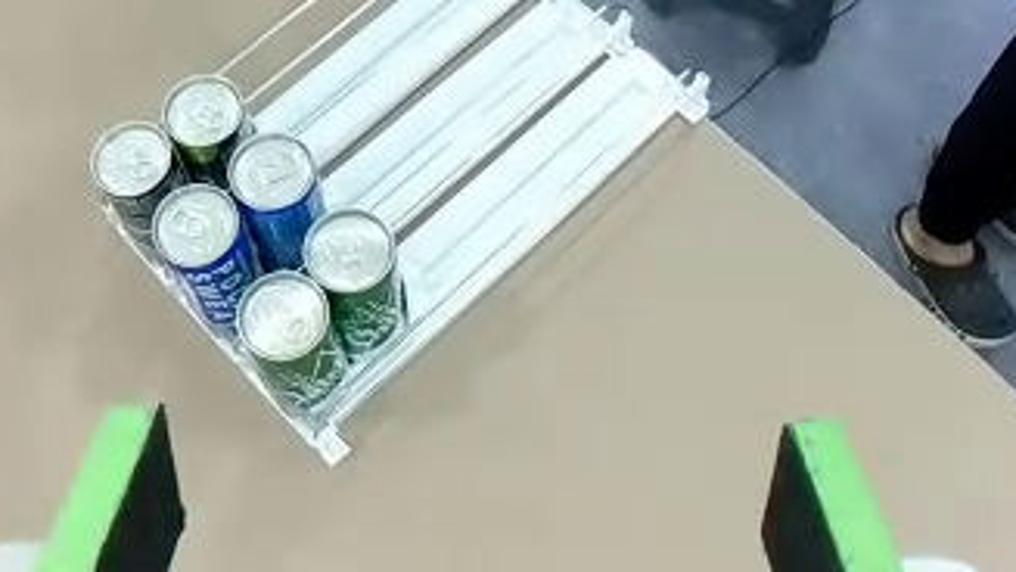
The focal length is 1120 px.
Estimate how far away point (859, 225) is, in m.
1.753
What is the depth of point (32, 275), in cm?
77.0
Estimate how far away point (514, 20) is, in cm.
86.1
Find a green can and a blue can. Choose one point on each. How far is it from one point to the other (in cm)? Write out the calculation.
Green can: pixel (281, 318), depth ≈ 60.4 cm
Blue can: pixel (274, 175), depth ≈ 64.6 cm
Offset in the image plane ≈ 7.8 cm
Depth offset = 64.6 − 60.4 = 4.2 cm
Straight-line distance = √(offset in the image plane² + depth offset²) = √(7.8² + 4.2²) = 8.9 cm
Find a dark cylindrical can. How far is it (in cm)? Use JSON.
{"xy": [349, 247], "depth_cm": 62.3}
